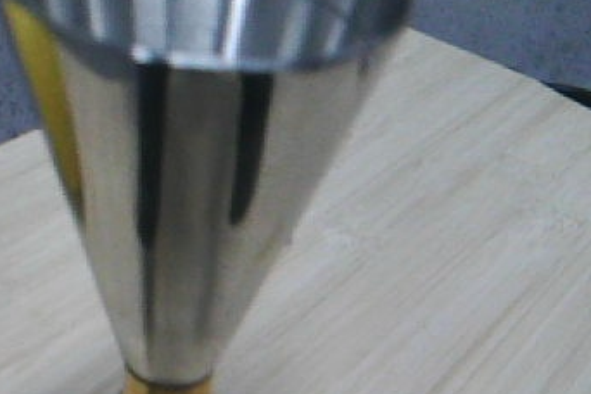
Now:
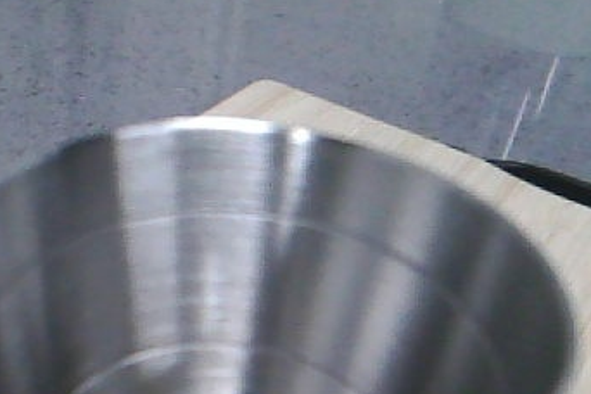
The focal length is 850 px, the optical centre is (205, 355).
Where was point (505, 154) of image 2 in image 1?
[565, 85]
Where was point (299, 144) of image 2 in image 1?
out of view
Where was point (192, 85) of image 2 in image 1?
hidden
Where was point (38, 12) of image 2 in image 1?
out of view
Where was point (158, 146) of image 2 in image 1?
out of view
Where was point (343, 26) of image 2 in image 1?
out of view
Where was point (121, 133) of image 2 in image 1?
out of view
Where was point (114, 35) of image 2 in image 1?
out of view
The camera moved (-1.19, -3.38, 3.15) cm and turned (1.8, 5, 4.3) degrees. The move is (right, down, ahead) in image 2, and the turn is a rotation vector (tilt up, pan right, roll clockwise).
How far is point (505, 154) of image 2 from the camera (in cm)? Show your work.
In image 1: (565, 85)
Lens distortion: small
With the camera's turn undone = (565, 85) rotated by (-1.8, -5, -4.3) degrees = (458, 100)
Disparity in y = 100 - 154 = -54 px
Pixels from centre = 100 - 355 = -255 px
Depth = (focal length · move down - pixels from centre · move ahead) / disparity = (850 · (-3.38) - (-255) · 3.15) / (-54) = (-2873 - (-803.25)) / (-54) = -2069.75 / (-54) = 38.3 cm
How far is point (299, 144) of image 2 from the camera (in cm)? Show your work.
In image 1: out of view, so can't triangulate
Depth ≈ 9.9 cm
